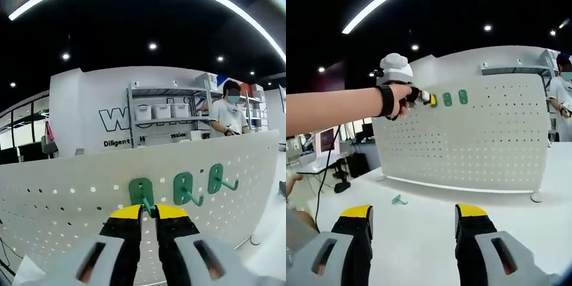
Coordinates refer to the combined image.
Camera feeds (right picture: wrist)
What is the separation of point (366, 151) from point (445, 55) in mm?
2892

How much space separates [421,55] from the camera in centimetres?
262.6

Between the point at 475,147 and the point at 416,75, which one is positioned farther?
the point at 416,75

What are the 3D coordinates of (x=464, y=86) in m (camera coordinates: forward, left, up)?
(0.346, -0.113, 0.172)

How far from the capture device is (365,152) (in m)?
2.437

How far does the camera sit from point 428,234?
0.800ft

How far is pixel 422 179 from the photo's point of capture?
506 millimetres

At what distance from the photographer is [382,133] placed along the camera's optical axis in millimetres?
557

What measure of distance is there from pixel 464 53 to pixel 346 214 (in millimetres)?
3208

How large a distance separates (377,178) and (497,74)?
68.6 cm

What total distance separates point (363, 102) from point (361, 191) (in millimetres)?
461

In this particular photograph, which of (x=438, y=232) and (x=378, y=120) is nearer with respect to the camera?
(x=438, y=232)

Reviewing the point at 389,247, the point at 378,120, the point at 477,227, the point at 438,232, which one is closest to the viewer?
the point at 477,227

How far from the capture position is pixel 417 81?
2766 mm

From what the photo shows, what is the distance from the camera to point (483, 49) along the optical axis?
2.067 m

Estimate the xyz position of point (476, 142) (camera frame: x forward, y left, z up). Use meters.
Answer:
(0.373, -0.148, 0.002)

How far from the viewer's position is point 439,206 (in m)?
0.353
